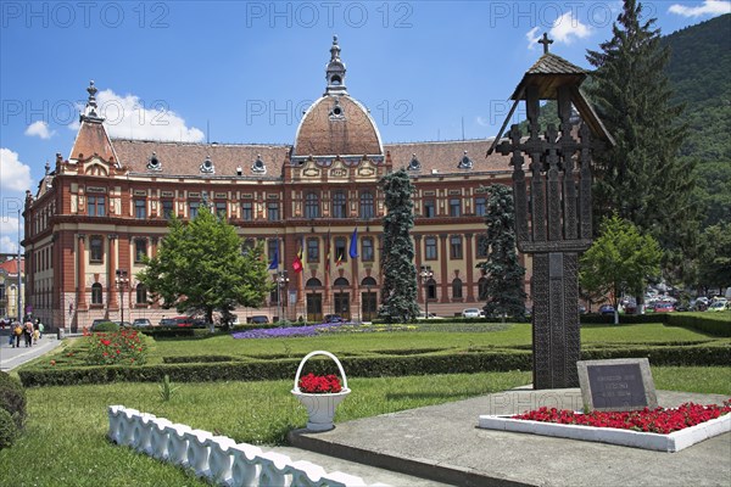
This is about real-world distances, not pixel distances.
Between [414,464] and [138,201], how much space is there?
61.9 m

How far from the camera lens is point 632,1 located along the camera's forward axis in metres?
52.6

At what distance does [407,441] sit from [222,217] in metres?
45.3

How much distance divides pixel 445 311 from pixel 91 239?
3404 cm

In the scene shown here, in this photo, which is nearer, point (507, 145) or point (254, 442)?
point (254, 442)

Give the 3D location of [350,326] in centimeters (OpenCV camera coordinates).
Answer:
(-102, 560, 4738)

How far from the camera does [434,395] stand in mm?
16891

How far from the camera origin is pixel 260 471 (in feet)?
28.9

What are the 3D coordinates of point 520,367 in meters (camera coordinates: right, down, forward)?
(4.93, 3.92, 22.39)

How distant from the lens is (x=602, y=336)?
115ft

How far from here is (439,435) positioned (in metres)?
11.5

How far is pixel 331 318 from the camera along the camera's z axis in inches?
2464

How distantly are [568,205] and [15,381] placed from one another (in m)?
12.1

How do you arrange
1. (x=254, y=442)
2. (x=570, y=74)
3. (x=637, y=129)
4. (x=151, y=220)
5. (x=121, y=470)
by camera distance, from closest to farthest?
(x=121, y=470), (x=254, y=442), (x=570, y=74), (x=637, y=129), (x=151, y=220)

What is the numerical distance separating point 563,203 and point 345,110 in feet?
198

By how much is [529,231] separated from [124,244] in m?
56.3

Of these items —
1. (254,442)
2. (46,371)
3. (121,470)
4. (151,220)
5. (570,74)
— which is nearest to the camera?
(121,470)

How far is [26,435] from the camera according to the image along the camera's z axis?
529 inches

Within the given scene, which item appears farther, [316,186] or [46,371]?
[316,186]

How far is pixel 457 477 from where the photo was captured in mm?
9367

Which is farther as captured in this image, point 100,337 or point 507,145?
point 100,337

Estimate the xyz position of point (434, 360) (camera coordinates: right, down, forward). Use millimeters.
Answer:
(2169, 3705, 22234)

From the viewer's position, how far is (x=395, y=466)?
33.7 feet
